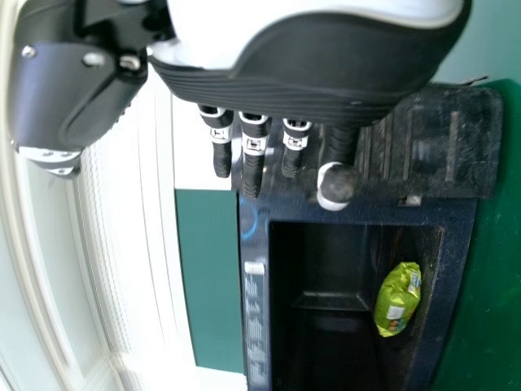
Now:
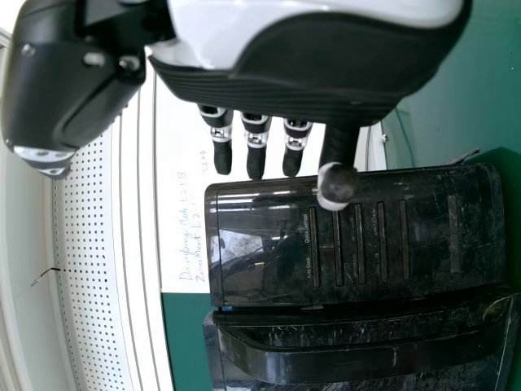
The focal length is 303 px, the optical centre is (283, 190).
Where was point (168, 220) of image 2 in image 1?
[181, 116]
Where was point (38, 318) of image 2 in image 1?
[53, 215]
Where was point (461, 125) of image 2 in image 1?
[475, 51]
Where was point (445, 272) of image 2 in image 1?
[440, 180]
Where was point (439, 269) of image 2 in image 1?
[435, 175]
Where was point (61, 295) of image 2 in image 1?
[75, 191]
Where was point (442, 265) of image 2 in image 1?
[438, 172]
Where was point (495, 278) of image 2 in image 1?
[484, 194]
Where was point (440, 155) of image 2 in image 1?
[452, 76]
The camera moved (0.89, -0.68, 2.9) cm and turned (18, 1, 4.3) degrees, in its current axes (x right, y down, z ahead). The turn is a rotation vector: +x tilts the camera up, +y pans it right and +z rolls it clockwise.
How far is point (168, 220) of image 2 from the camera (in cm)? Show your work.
In image 1: (181, 116)
Lens distortion: small
Corrected for the turn = (181, 116) rotated by (-18, -1, -4.3) degrees = (176, 220)
Shift in x = 176 - 168 = 8 px, too small to triangulate
Depth by eye ≈ 68.6 cm
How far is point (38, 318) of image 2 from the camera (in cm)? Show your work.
In image 1: (53, 215)
Lens distortion: too large to triangulate
Depth by eye ≈ 59.1 cm
